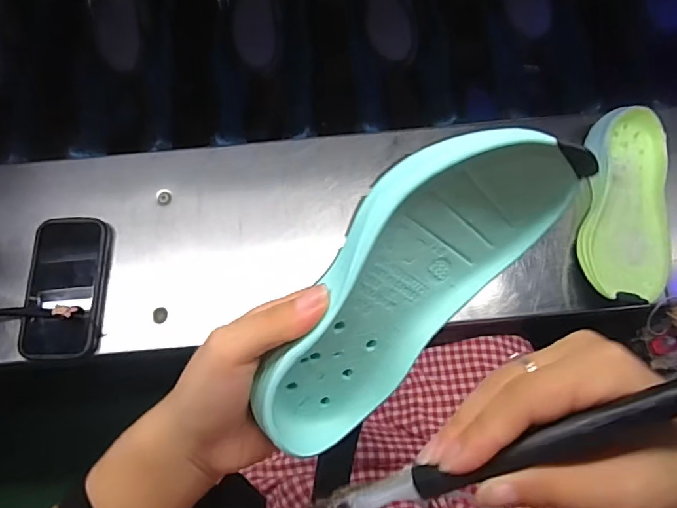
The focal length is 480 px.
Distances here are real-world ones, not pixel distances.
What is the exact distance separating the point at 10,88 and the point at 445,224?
2.244 feet

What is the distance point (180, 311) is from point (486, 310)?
0.336 m

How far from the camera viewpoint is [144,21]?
0.676 m

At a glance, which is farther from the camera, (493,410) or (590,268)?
(590,268)

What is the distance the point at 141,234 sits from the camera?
552 mm

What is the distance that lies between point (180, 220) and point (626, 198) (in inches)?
19.85

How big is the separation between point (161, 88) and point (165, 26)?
0.093 metres

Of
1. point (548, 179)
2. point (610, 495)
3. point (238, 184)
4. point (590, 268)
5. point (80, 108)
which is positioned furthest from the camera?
point (80, 108)

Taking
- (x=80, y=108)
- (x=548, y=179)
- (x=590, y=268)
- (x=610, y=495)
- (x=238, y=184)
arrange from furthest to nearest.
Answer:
(x=80, y=108)
(x=238, y=184)
(x=590, y=268)
(x=548, y=179)
(x=610, y=495)

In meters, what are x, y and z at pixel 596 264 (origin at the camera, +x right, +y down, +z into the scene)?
(0.270, 0.011, 0.504)

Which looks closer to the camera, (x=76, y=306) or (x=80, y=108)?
(x=76, y=306)

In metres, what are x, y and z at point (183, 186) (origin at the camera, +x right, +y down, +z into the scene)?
(-0.182, -0.079, 0.566)

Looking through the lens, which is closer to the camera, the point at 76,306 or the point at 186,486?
the point at 186,486

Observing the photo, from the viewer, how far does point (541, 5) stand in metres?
0.672

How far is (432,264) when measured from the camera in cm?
24.4

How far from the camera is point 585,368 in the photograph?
180 millimetres

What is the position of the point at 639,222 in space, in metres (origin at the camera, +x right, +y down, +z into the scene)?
(0.330, -0.035, 0.527)

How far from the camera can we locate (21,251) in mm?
548

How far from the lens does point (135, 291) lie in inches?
21.10

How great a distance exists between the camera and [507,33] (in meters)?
0.688

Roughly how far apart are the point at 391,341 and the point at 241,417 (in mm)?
85

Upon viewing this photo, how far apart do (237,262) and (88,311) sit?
0.165 meters

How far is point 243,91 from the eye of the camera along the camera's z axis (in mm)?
662
